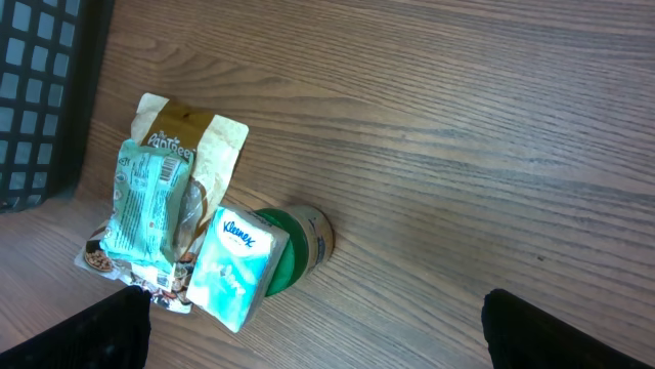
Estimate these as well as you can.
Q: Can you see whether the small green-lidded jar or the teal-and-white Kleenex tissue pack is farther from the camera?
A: small green-lidded jar
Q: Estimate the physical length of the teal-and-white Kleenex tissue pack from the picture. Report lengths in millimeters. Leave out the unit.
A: 76
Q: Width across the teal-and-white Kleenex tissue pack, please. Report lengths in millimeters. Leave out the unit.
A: 54
